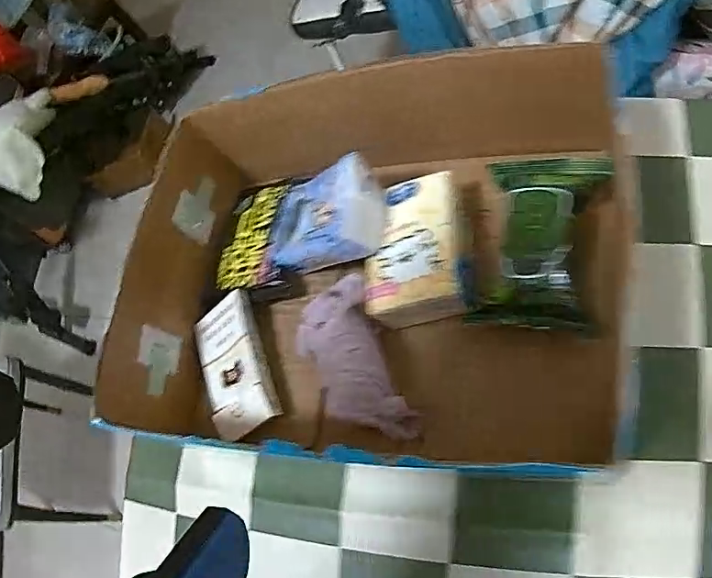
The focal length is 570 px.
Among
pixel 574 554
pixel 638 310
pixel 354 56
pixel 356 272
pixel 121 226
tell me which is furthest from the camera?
pixel 121 226

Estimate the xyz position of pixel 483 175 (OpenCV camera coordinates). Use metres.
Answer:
(0.092, -0.085, 0.408)

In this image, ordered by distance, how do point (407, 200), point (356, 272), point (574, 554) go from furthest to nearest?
point (356, 272)
point (407, 200)
point (574, 554)

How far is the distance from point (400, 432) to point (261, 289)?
154 millimetres

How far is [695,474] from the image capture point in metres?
0.279

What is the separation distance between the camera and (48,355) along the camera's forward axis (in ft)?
5.595

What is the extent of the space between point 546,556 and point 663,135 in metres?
0.312

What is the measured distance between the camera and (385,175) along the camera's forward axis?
447 millimetres

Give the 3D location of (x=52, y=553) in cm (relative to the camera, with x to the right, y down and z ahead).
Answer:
(-99.1, 76.0, 144.4)

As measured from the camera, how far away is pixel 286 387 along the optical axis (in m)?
0.411

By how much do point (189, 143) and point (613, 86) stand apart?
12.58 inches

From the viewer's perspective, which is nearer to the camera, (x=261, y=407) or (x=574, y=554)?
(x=574, y=554)

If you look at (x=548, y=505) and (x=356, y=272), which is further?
(x=356, y=272)

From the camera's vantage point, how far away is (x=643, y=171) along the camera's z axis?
36.4 centimetres

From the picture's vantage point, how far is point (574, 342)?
0.333 m

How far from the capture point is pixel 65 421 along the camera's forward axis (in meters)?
1.576

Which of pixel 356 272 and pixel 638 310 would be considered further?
pixel 356 272

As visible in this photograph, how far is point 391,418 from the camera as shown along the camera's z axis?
0.344 meters

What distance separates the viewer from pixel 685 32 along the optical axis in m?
0.782

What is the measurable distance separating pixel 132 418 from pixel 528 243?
11.56 inches

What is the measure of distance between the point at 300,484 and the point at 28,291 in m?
1.498

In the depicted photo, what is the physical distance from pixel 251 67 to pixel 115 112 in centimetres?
48.2

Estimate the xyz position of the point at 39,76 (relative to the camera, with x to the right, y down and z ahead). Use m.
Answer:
(-1.126, -0.743, 1.647)
